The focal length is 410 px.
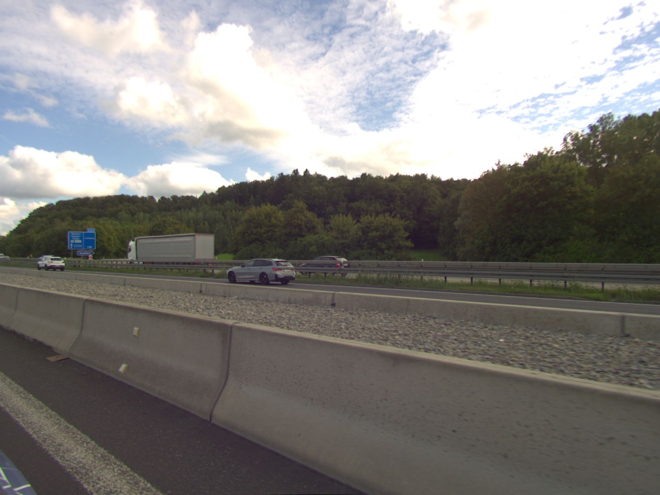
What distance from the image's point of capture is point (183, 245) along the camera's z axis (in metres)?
46.2

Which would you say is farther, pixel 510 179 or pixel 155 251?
pixel 155 251

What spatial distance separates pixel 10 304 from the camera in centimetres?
830

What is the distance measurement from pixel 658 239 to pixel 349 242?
88.7 feet

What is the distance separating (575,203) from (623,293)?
17512 mm

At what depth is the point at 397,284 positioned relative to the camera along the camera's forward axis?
22076mm

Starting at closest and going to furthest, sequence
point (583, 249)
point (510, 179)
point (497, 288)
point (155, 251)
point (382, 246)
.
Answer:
point (497, 288), point (583, 249), point (510, 179), point (382, 246), point (155, 251)

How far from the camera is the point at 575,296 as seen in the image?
16581mm

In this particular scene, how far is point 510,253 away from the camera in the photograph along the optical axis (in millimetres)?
34957

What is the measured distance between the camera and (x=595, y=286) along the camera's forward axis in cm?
1792

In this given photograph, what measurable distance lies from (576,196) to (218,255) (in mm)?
34168

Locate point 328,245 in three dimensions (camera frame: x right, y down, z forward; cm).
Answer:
(-28, -27, 4809)

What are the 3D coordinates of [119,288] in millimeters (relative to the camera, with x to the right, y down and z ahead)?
(-5073, 965, 9742)

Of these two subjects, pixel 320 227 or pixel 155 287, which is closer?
pixel 155 287

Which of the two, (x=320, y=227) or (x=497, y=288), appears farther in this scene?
(x=320, y=227)

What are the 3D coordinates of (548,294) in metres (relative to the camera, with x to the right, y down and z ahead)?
(8.95, 1.89, 17.26)

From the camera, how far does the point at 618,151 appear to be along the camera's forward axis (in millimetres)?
42000

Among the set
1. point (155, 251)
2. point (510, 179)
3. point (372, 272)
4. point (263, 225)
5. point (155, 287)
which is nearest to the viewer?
point (155, 287)

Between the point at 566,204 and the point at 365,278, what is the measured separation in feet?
75.3

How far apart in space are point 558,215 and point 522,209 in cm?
257

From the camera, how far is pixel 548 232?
1312 inches

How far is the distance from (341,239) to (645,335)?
46295 millimetres

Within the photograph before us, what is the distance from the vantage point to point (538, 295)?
57.1 feet
